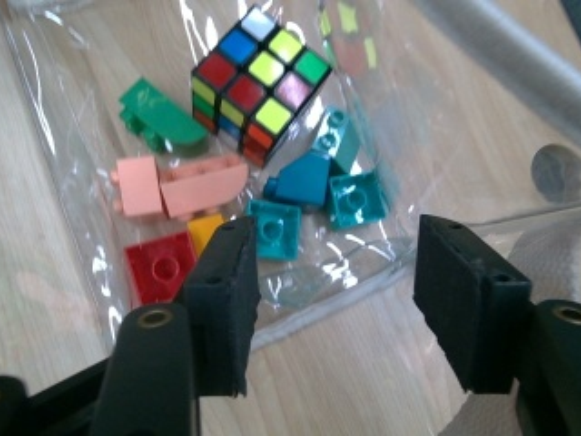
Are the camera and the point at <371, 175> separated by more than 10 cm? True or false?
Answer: true
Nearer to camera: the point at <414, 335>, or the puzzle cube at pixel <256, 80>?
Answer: The puzzle cube at pixel <256, 80> sits closer.
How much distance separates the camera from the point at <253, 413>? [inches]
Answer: 9.3 in or so.
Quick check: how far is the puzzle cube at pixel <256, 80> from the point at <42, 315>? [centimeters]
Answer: Best guess: 17.3 cm.
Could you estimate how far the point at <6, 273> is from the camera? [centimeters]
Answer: 22.1 cm or so.
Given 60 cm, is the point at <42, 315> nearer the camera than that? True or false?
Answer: true
